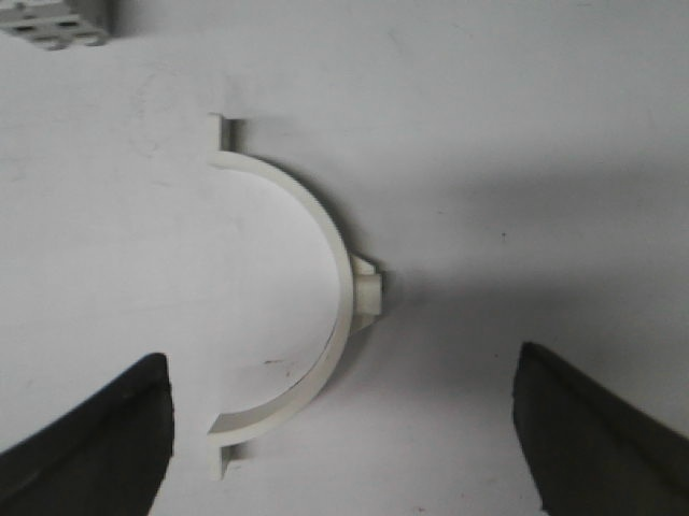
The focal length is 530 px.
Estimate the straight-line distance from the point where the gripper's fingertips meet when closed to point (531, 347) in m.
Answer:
0.039

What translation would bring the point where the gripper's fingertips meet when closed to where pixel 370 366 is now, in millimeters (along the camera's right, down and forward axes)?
(11, 23, 124)

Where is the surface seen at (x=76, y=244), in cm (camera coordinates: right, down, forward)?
(-11.8, 0.0, 23.9)

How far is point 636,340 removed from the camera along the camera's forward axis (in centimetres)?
24.0

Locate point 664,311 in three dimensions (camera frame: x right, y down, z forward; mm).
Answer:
(145, 29, 239)

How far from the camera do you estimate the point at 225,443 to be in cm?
22.1

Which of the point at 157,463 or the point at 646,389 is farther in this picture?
the point at 646,389

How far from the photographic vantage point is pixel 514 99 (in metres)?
0.237

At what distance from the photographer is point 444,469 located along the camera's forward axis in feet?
0.791

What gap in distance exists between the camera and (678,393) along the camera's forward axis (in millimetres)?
240

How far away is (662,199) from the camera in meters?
0.238

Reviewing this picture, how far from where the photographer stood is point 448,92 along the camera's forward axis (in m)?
0.237

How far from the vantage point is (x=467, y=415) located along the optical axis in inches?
9.47

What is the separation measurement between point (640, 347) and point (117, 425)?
0.749 ft

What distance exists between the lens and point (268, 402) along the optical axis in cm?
24.0

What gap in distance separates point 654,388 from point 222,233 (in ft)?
0.675

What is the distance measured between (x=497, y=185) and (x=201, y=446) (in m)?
0.178

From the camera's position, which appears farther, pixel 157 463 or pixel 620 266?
pixel 620 266

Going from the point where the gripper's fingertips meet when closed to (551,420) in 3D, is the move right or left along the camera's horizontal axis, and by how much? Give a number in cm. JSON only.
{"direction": "right", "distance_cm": 3.7}

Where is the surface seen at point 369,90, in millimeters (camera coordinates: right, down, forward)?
(13, -69, 237)

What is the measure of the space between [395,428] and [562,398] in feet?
0.512

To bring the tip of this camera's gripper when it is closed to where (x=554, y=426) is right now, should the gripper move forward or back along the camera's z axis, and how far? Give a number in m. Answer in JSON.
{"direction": "back", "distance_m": 0.017}

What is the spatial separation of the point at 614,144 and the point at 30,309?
0.271 metres

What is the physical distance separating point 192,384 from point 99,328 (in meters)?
0.048

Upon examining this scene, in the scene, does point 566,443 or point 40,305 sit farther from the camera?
point 40,305
